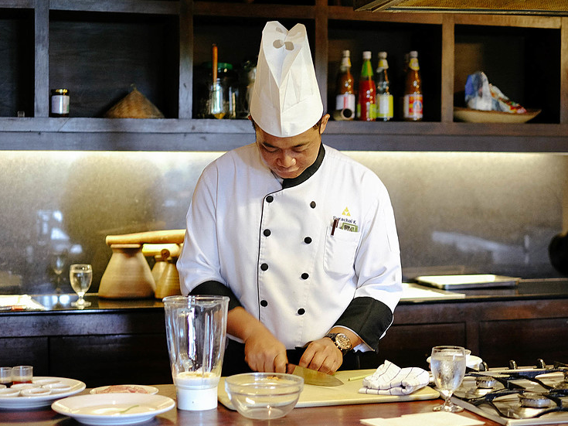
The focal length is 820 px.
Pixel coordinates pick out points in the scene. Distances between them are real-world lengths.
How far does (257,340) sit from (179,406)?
0.41m

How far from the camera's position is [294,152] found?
7.58 feet

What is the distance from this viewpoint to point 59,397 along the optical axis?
175cm

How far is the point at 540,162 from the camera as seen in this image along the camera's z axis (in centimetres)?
411

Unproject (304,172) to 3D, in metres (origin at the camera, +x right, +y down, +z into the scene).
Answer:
(0.06, -0.12, 2.48)

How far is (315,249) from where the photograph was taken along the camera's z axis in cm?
245

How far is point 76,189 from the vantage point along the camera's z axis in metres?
3.57

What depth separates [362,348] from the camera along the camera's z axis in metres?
2.31

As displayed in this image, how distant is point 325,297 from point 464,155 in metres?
1.81

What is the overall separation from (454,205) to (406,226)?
0.27 meters

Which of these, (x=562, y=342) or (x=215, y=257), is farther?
(x=562, y=342)

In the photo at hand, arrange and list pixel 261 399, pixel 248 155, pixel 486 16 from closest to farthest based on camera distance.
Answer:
1. pixel 261 399
2. pixel 248 155
3. pixel 486 16

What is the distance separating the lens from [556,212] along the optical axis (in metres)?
4.14

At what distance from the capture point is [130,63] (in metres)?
3.59

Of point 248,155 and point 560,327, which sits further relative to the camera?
point 560,327

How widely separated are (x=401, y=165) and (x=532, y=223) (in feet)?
2.47

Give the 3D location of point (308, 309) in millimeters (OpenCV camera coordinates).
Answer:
(73, 285, 2427)

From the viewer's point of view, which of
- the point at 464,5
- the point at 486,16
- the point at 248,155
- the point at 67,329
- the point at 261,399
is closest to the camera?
the point at 261,399

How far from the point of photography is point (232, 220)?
2460mm

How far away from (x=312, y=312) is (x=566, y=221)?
219cm

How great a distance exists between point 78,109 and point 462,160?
182 centimetres

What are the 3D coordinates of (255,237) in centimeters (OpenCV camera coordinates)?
(-9, 7, 245)
